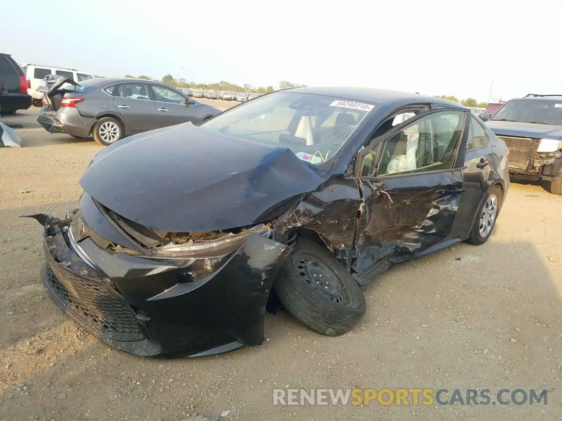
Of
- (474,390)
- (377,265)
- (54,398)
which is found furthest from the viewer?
(377,265)

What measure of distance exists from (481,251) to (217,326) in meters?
3.52

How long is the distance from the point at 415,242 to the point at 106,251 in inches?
101

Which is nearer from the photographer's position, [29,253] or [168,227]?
[168,227]

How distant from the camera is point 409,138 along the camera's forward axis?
341cm

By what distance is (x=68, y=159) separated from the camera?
294 inches

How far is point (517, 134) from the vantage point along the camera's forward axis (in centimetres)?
739

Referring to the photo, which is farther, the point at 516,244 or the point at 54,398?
the point at 516,244

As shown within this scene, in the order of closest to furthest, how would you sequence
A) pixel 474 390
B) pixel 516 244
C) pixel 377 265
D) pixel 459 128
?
pixel 474 390, pixel 377 265, pixel 459 128, pixel 516 244

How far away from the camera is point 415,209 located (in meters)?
3.49

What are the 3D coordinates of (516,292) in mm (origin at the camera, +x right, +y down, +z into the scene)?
(2169, 751, 3795)

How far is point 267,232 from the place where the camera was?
236cm

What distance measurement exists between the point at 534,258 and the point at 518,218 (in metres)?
1.63

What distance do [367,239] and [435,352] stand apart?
92cm

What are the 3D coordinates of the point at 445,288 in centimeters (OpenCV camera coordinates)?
(150, 71, 375)

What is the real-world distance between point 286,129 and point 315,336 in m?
1.69

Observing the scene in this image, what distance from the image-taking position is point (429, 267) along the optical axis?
13.6 feet

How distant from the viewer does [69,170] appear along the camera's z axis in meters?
6.61

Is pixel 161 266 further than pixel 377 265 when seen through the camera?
No

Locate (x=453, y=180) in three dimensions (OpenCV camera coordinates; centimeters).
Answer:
(158, -27, 378)

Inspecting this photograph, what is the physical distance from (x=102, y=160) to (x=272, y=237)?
140cm

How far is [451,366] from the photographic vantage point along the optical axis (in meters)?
2.71

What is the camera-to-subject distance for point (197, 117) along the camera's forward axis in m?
10.1
